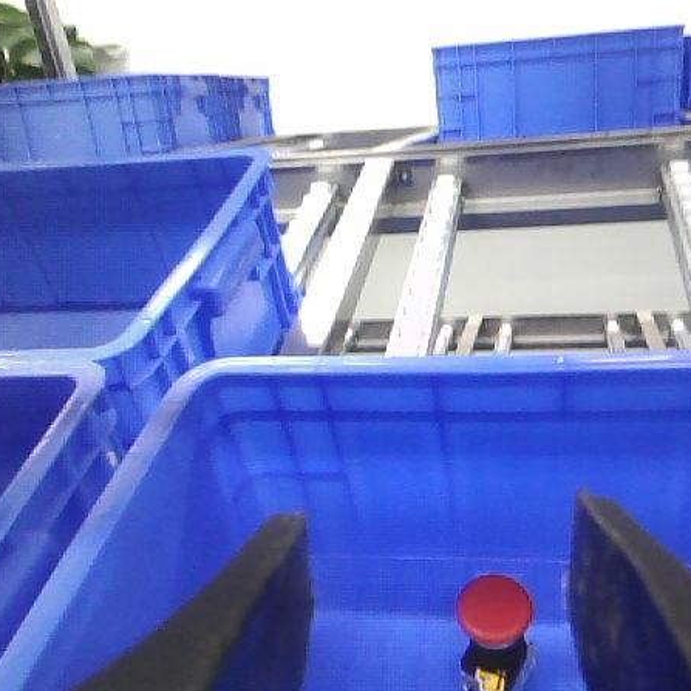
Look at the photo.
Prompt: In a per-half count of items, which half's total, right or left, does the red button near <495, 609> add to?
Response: right

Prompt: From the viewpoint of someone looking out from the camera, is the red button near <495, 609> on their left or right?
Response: right

